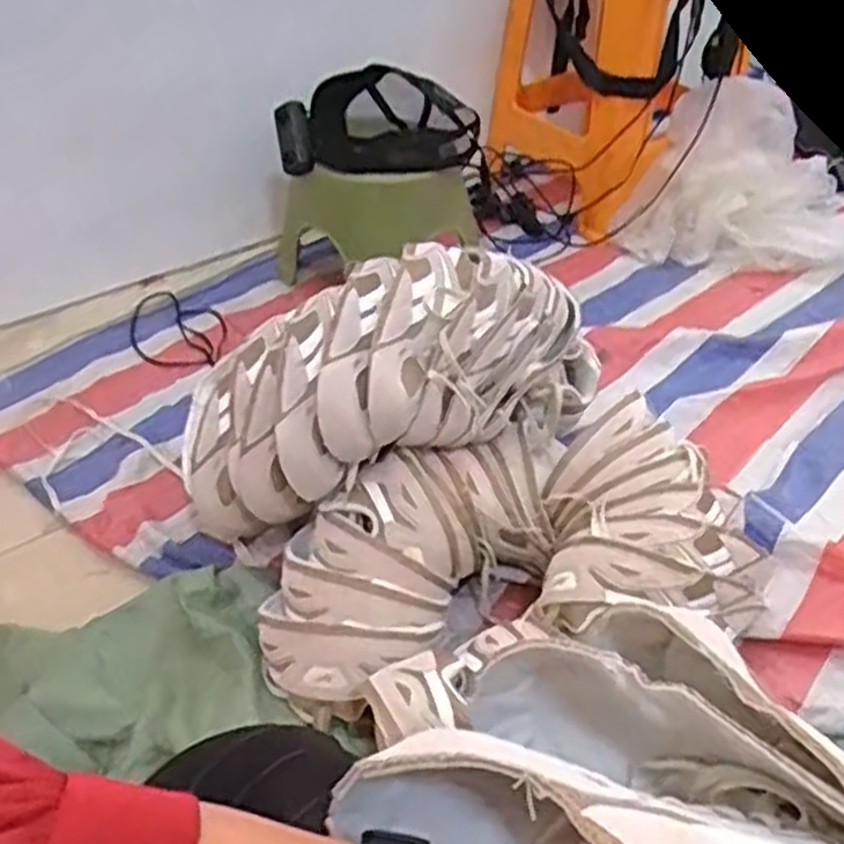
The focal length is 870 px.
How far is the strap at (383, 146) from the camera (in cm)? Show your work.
Edges: (274, 124), (479, 117)
True span ≈ 29.3 cm
Apparent span = √((479 − 274)² + (124 − 117)²) = 205 px
Depth = focal length × true span / apparent span = 870 × 29.3 / 205 = 124.3 cm
